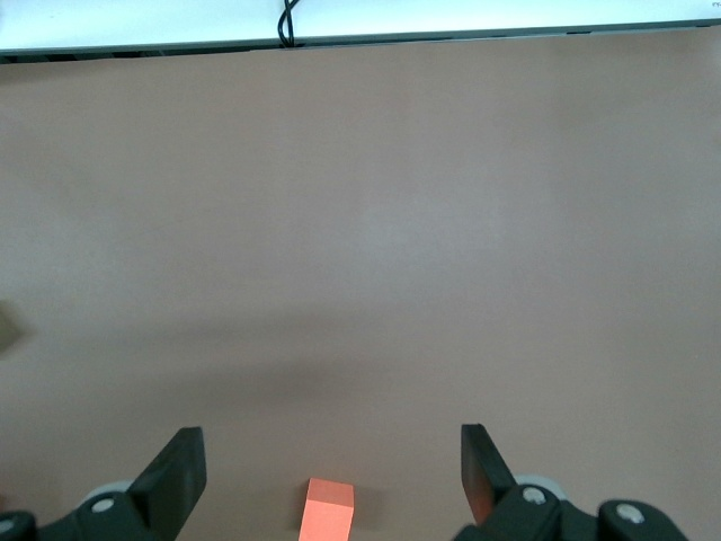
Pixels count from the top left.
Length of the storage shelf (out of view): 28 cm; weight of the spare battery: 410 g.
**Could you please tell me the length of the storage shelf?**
28 cm

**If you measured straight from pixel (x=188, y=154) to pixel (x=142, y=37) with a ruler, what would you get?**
Roughly 17.8 centimetres

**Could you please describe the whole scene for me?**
The view looks down on a plain, smooth beige-grey surface, with two black gripper fingers at the bottom corners. An orange block sits between them at the bottom edge. A bright, pale strip runs along the top, with a thin black cable crossing it.

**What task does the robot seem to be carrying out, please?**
The gripper seems to be positioned to pick up the orange block.

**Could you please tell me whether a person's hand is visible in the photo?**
No, there is no hand in view.

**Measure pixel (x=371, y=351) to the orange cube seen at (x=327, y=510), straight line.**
Roughly 21.2 centimetres

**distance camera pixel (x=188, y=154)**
Roughly 60.4 centimetres

